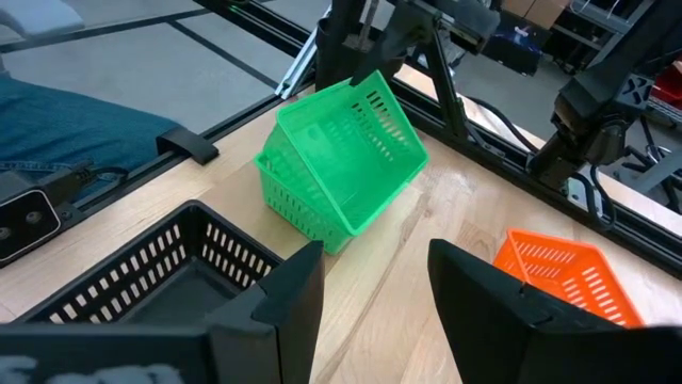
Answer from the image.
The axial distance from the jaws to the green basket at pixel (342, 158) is 268 mm.
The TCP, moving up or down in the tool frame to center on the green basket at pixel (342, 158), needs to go 39 mm down.
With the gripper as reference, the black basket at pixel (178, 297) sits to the left.
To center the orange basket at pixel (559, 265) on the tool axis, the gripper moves 218 mm right and 139 mm down.
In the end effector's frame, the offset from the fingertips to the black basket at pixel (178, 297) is 133 mm left, 105 mm down and 117 mm forward.
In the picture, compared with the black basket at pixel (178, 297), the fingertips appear higher.
